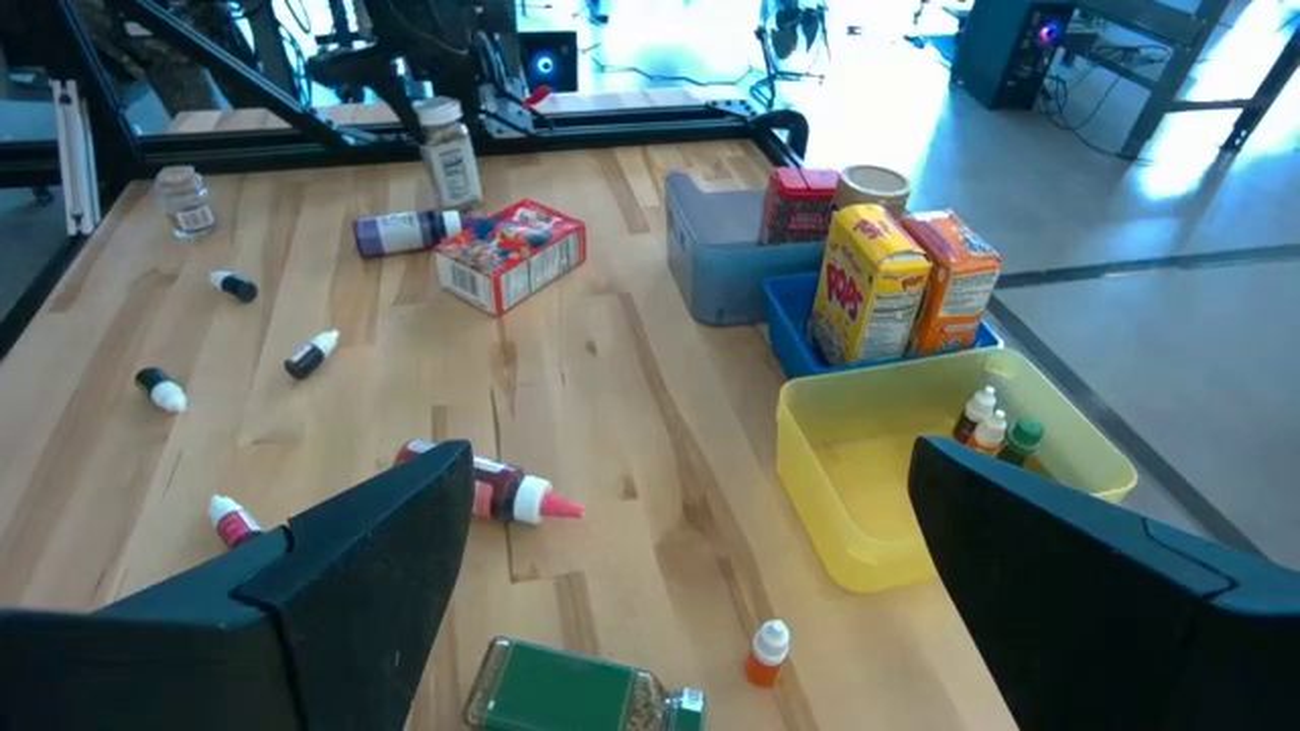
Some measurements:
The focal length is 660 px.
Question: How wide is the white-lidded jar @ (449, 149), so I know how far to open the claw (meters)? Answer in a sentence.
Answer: To grasp the white-lidded jar @ (449, 149), the gripper must open about 0.049 metres.

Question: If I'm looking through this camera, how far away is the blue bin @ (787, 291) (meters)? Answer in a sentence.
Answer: The blue bin @ (787, 291) appears at a camera distance of 0.525 metres.

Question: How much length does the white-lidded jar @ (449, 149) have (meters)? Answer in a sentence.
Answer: At full length, the white-lidded jar @ (449, 149) measures close to 0.108 metres.

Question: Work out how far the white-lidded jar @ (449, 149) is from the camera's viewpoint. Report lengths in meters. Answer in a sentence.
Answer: Looking through the camera, the white-lidded jar @ (449, 149) is about 0.639 metres away.

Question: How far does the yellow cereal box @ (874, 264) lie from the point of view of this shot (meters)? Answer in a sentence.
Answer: Looking through the camera, the yellow cereal box @ (874, 264) is about 0.429 metres away.

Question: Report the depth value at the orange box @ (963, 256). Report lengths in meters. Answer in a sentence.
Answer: Relative to the camera, the orange box @ (963, 256) sits at a depth of 0.430 metres.

